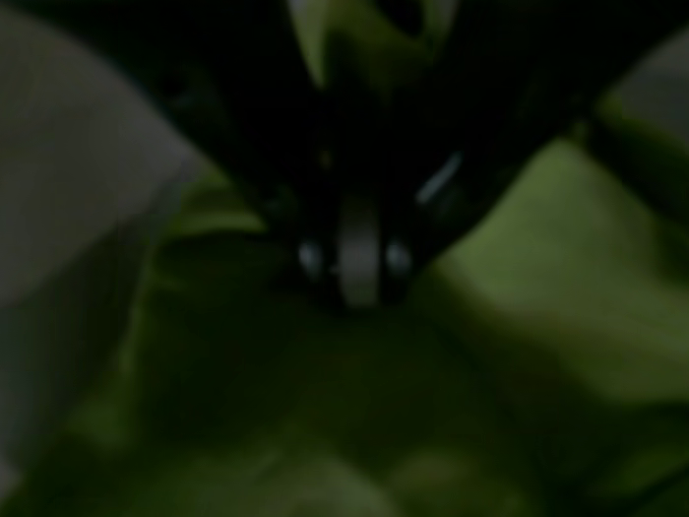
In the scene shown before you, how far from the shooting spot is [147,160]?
0.120 m

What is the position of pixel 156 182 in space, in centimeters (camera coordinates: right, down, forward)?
(-4.4, -1.8, 12.1)

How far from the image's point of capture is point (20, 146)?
11.7cm

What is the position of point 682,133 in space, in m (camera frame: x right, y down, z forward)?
(0.088, -0.032, 0.129)

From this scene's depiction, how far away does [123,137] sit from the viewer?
11.9 centimetres

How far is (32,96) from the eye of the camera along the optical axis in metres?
0.116

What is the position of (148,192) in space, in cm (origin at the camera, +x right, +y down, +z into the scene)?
(-4.6, -1.5, 12.1)

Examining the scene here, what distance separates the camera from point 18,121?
117mm

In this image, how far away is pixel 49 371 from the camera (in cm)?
12.5

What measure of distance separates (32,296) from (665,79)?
0.530ft

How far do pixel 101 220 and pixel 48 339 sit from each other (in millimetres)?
29

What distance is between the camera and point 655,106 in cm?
12.8

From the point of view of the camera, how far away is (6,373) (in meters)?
0.124

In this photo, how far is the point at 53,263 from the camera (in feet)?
0.399
